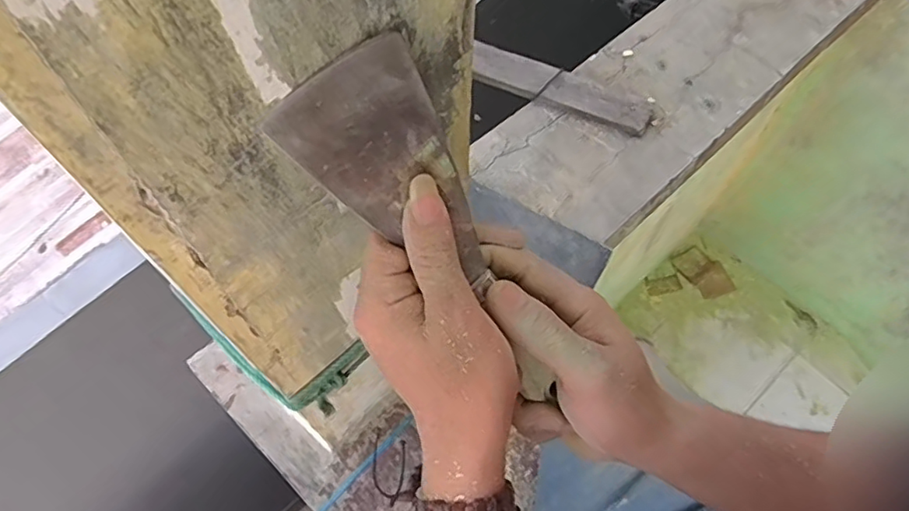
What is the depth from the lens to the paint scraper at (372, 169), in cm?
26.6
